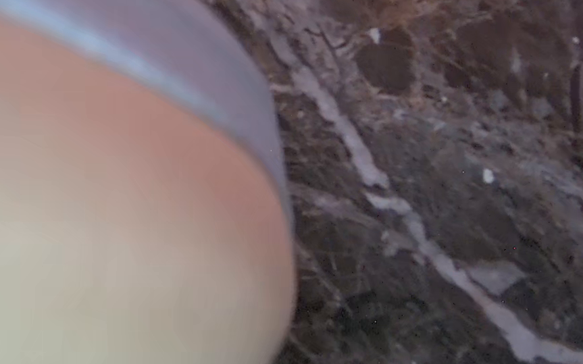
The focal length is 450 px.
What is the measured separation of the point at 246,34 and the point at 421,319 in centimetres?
8.7

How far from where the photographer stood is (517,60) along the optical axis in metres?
0.14

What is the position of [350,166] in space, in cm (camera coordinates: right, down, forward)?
(1.5, -0.5, 13.5)

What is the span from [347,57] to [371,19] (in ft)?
0.04

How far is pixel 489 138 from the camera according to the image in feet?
0.46

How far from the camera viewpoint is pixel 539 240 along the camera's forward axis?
0.14 metres

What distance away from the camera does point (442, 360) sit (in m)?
0.14

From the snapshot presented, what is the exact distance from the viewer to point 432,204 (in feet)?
0.45

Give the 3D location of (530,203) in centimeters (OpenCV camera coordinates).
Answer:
(6.1, 0.4, 14.2)

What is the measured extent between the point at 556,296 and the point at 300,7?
0.10 metres

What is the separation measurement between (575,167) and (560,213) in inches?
0.49

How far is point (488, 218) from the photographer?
0.14 m

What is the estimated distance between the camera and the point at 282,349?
0.437 ft

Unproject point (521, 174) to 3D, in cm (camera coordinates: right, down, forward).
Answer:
(5.9, -0.3, 14.1)

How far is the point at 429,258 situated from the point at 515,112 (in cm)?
4.4

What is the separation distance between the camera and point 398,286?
0.450 feet

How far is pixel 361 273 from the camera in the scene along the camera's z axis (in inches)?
5.34

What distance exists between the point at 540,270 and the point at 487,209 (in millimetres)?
19
